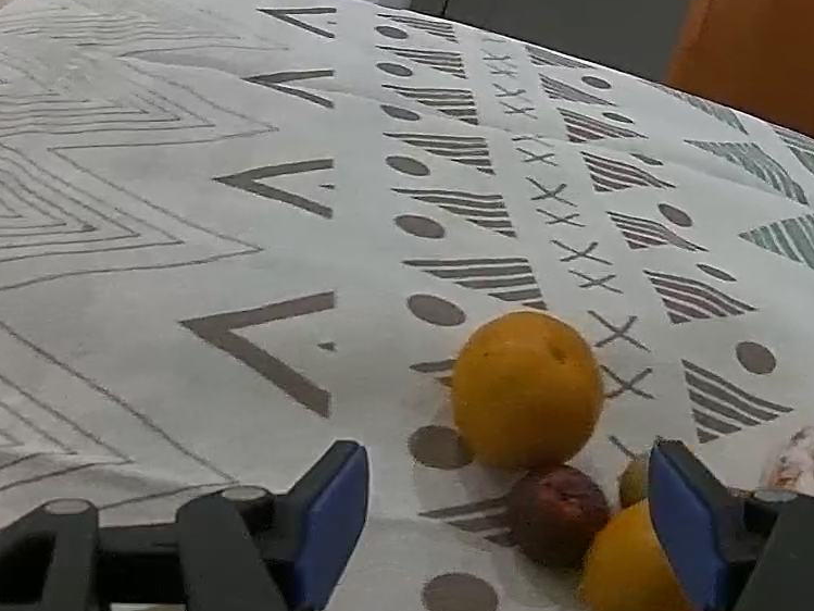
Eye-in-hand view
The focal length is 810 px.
Do you know how wide the orange @ column 529, row 396 is, in centimetres? Leave out the unit. Answer: 3.9
